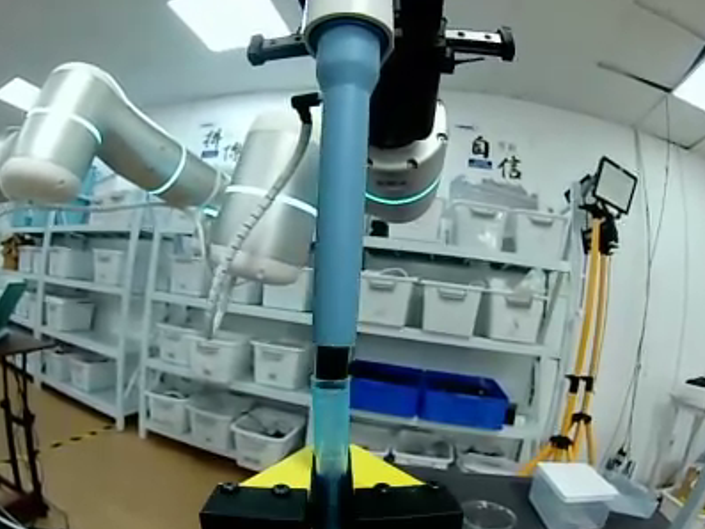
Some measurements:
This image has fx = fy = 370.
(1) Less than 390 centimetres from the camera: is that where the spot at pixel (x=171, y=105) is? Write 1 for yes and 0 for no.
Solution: 1
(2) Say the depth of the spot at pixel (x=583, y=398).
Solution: 164 centimetres
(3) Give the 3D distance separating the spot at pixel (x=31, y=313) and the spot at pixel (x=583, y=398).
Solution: 413 centimetres
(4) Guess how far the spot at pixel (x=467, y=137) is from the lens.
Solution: 236 centimetres
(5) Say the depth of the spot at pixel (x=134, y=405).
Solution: 214 centimetres
